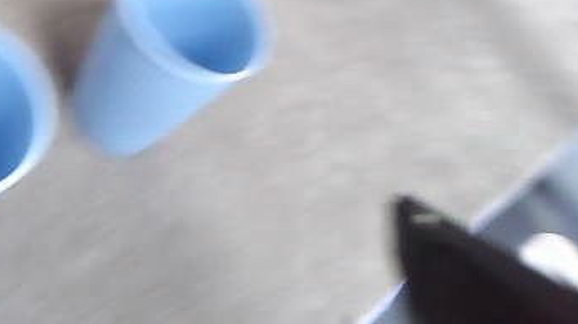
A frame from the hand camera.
Estimate the camera's range to the pale blue cup seen at column 182, row 34. In cm, please. 43.9
